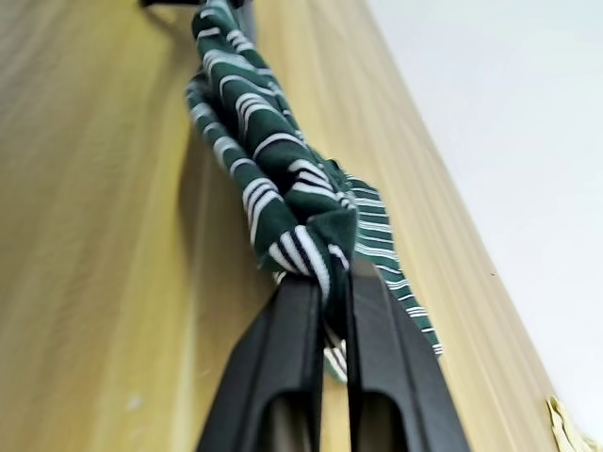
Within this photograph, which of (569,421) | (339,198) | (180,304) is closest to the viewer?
(339,198)

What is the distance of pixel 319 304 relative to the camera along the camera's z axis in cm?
7.0

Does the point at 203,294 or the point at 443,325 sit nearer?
the point at 203,294

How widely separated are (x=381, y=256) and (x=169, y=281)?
7.46 inches

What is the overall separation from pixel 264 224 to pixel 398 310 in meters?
0.044

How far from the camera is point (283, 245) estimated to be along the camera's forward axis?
7.8 cm

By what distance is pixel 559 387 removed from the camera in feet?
1.912

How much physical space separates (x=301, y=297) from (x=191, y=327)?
0.092m

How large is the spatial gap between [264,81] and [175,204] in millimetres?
86

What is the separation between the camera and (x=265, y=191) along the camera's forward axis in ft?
0.323

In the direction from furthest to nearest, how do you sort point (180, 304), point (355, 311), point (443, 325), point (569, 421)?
1. point (569, 421)
2. point (443, 325)
3. point (180, 304)
4. point (355, 311)

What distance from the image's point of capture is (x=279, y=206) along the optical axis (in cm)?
9.1

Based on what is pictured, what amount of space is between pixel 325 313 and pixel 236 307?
0.313ft

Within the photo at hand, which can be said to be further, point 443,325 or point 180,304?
point 443,325

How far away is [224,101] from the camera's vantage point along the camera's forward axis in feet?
0.468

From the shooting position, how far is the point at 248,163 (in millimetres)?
116

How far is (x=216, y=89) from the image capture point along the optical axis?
0.149m

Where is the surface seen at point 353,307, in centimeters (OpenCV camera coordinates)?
(1.1, 1.5, 6.6)

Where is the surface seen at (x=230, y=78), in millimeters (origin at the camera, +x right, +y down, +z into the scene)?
(-38, -83, 146)

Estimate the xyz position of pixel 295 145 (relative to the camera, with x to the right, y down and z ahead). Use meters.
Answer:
(-0.004, -0.040, 0.119)

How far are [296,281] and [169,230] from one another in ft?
0.350

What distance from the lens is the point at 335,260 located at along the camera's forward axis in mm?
77

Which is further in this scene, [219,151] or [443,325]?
[443,325]
